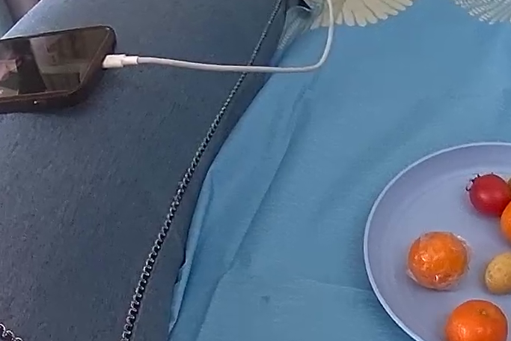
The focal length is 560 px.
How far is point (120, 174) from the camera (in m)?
0.34
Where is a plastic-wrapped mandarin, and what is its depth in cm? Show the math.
Position in the image: (439, 261)
Opposite edges: (407, 259), (467, 263)
Size in the image = √((467 - 407)² + (263 - 259)²) = 60 px
Physical size ≈ 4.0 cm
Depth = focal length · physical size / size in the image = 560 · 4.0 / 60 = 37.3 cm
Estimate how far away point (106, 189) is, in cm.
32.6
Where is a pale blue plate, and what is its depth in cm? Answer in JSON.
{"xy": [394, 275], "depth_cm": 36.7}
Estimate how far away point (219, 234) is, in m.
0.43
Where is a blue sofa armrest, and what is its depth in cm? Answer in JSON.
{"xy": [57, 215], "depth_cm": 29.2}
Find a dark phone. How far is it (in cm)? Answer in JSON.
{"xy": [13, 74], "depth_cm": 31.6}
